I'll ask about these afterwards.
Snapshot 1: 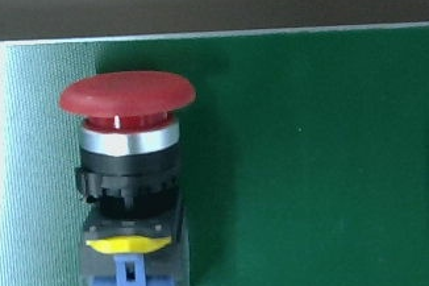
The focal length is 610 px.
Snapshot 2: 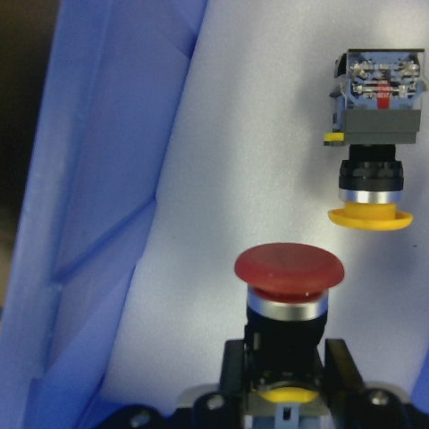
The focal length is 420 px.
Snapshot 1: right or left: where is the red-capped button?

Left

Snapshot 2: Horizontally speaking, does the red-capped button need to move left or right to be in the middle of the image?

Left

